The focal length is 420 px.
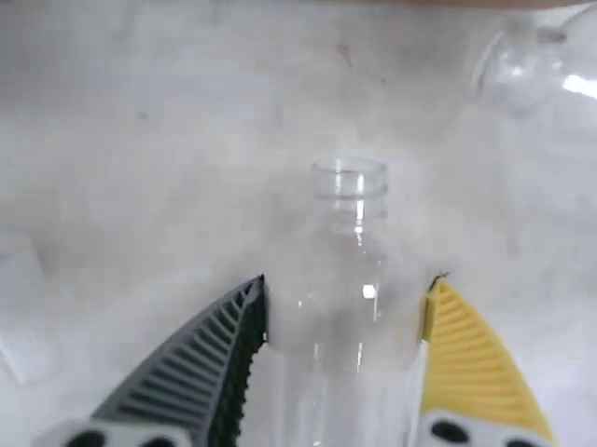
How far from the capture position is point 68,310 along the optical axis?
0.467 ft

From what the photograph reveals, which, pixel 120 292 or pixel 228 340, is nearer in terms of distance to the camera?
pixel 228 340

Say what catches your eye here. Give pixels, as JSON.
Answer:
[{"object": "clear bottle", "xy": [347, 242]}, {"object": "held bottle", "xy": [547, 56]}]

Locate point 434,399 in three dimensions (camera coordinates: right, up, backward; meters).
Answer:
(0.028, -0.036, -0.088)

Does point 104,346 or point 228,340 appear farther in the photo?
point 104,346

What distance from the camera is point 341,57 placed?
119mm

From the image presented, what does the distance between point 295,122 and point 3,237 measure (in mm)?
95

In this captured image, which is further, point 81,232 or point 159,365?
point 81,232

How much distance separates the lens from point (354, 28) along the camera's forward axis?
11.6 centimetres

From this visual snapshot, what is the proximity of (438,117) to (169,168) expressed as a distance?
82 mm

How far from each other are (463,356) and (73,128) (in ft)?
0.401

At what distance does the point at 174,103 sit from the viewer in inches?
4.80

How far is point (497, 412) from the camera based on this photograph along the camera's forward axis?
0.084 meters

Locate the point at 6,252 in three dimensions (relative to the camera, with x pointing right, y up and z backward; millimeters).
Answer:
(-92, -9, -132)

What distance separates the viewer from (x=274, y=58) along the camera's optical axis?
119 millimetres

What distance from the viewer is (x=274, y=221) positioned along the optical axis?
133 mm

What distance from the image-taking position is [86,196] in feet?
0.426
